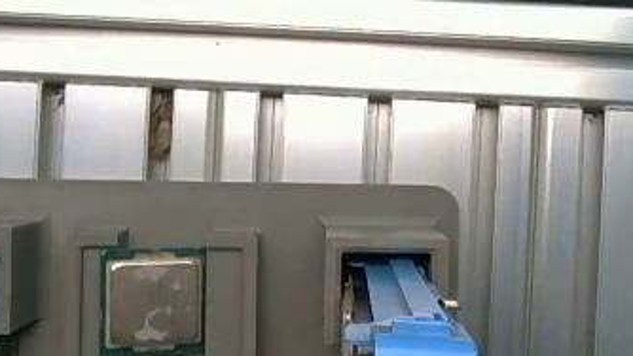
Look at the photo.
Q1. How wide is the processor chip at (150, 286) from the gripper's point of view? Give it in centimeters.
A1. 3.3 cm

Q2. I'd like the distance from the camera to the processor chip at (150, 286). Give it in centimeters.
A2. 25.6 cm

